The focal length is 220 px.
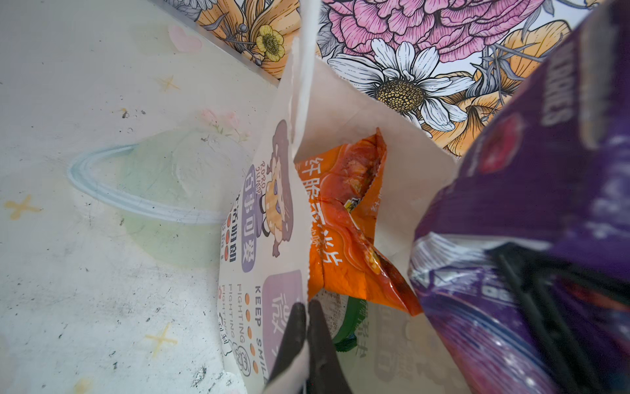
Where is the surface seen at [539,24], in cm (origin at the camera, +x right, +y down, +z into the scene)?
(36.6, -24.3, 34.7)

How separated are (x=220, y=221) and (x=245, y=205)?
0.492ft

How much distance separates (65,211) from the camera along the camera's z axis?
0.771 feet

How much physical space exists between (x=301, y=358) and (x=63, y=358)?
0.931 ft

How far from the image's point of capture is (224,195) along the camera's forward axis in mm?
335

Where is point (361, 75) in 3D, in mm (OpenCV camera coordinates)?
(113, -223, 460)

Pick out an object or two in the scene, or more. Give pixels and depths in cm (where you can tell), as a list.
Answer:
- orange packet [343,219]: 15.1 cm
- purple packet [532,204]
- green packet [351,327]

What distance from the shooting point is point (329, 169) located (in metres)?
0.160

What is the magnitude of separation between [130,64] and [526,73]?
667mm

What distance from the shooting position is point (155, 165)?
0.969ft

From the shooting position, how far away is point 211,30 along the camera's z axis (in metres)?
0.433

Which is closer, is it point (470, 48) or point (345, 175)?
point (345, 175)

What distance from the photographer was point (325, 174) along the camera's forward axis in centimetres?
16.0

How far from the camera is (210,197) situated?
0.322m

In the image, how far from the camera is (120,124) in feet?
0.942

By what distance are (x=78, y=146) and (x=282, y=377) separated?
13.37 inches

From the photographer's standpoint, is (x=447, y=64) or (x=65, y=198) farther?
(x=447, y=64)

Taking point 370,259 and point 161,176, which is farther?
point 161,176
